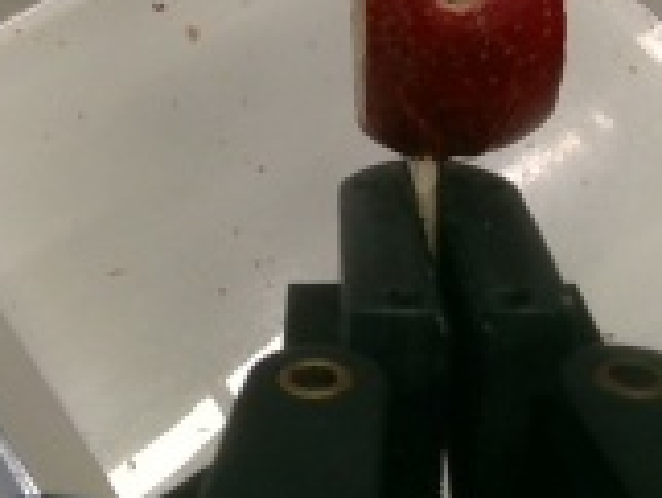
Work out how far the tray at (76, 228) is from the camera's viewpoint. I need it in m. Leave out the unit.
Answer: 0.152
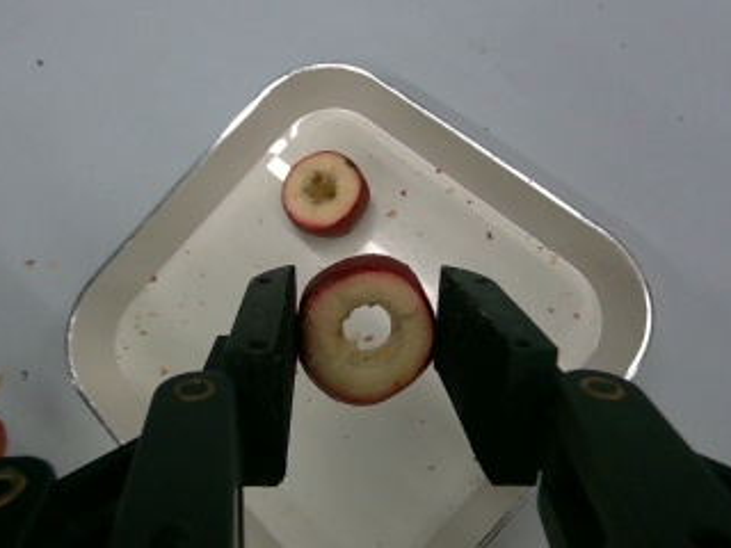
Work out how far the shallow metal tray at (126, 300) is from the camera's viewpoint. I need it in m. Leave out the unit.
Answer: 0.185
